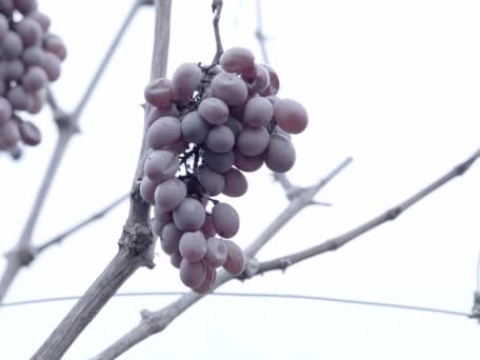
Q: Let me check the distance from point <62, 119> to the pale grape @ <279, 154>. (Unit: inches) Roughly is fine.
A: 13 in
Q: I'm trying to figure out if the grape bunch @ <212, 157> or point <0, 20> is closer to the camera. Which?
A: the grape bunch @ <212, 157>
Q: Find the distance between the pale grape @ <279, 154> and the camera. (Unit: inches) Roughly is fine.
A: 21 in
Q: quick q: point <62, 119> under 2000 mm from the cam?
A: yes
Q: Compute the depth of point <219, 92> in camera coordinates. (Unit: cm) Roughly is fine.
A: 53 cm
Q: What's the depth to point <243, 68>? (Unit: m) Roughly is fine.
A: 0.53 m
